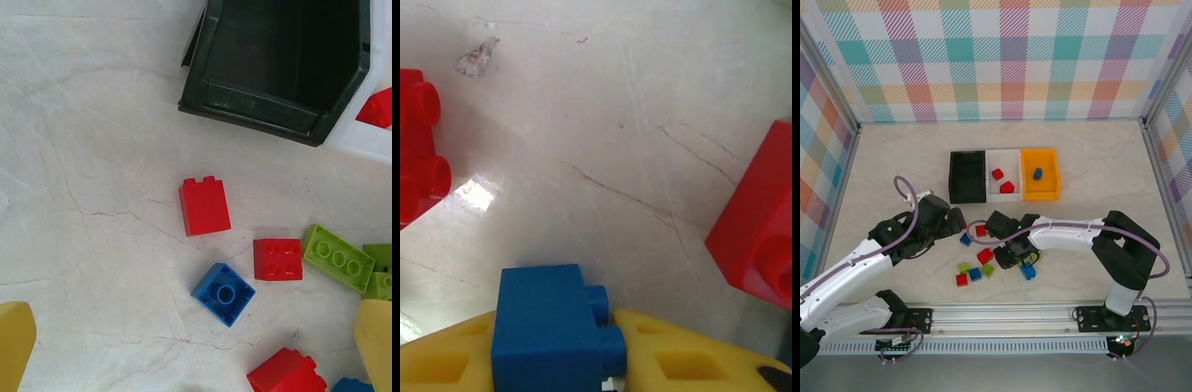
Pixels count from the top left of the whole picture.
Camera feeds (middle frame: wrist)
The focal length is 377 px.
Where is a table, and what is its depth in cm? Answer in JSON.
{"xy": [570, 100], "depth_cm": 8.3}
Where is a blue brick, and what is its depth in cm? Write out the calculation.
Pixel: (541, 330)
Edge pixels: (493, 339), (623, 339)
Size in pixels = 623 − 493 = 130 px
Physical size ≈ 2.5 cm
Distance = focal length × physical size ÷ size in pixels = 377 × 2.5 ÷ 130 = 7.2 cm
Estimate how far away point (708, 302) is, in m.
0.092
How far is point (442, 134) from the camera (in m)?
0.089
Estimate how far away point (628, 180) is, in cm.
8.6
